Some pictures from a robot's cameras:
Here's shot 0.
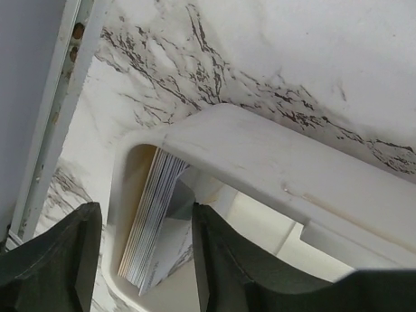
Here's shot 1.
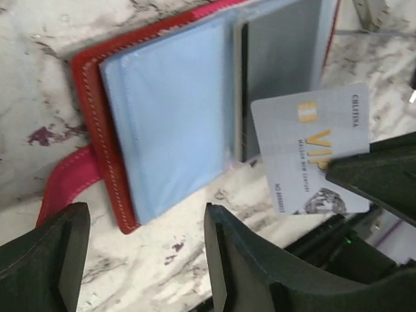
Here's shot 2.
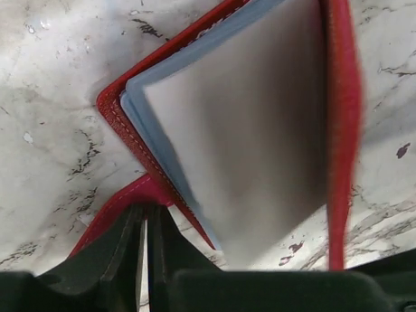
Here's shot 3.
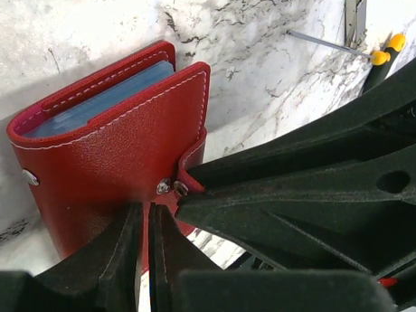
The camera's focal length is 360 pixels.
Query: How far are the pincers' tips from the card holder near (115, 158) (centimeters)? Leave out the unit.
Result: 3.5
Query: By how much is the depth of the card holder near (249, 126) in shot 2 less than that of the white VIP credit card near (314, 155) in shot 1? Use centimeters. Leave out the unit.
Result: 5.6
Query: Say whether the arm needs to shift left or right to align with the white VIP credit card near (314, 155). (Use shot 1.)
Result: right
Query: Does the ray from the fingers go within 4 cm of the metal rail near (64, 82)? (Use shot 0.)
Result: No.
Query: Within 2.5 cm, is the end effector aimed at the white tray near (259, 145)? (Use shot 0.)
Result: No.
